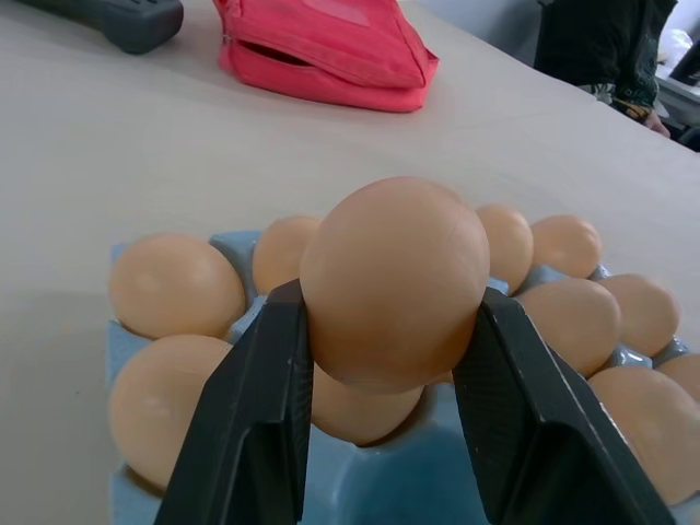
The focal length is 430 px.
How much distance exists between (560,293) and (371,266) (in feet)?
0.39

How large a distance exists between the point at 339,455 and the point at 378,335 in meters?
0.04

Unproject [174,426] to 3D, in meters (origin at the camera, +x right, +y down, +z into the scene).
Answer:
(-0.041, 0.039, 0.102)

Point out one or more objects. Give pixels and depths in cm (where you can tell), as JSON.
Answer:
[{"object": "blue tray", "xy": [371, 482], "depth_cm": 11.9}, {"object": "person", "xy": [608, 45]}]

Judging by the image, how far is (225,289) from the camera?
146 millimetres

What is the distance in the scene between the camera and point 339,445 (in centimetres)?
10.8

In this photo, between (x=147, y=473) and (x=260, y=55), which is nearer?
(x=147, y=473)

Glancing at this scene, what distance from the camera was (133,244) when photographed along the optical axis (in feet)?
0.45

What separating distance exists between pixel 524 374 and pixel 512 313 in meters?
0.01

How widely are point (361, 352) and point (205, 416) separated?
30 mm

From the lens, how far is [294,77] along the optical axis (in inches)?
13.89

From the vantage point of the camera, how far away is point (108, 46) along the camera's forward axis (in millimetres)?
337

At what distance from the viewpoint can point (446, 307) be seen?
0.08 meters

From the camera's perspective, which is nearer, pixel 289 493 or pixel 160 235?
pixel 289 493

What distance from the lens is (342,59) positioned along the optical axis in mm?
353

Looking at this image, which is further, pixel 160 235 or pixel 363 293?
pixel 160 235

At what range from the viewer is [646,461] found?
131 mm

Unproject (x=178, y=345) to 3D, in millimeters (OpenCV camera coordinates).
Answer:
(-43, 21, 111)
